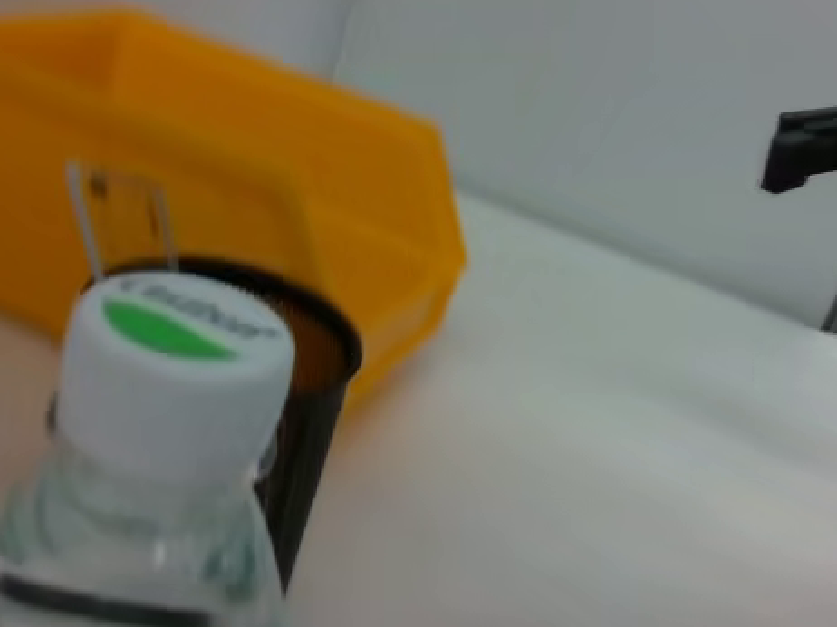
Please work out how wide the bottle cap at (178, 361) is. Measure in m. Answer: 0.031 metres.
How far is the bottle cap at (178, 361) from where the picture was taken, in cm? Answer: 14.6 centimetres.
